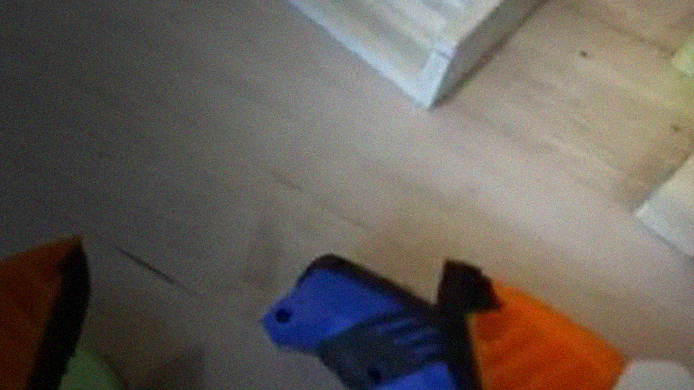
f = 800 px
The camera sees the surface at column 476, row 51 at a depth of 37.0 centimetres.
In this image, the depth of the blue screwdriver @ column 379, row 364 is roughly 29.8 centimetres.
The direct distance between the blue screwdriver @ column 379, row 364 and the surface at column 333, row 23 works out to 16.8 centimetres.
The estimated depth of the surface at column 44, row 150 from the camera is 35.0 centimetres.
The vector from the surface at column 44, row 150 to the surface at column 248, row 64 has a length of 10.2 centimetres.
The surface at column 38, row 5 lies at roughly 37.9 centimetres from the camera.
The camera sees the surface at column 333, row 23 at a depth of 38.3 centimetres.
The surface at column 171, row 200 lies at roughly 34.8 centimetres from the camera.
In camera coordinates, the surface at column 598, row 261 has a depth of 36.0 centimetres.
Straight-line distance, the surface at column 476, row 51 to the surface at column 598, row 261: 10.6 centimetres.
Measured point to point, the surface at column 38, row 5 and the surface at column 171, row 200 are 12.3 centimetres apart.
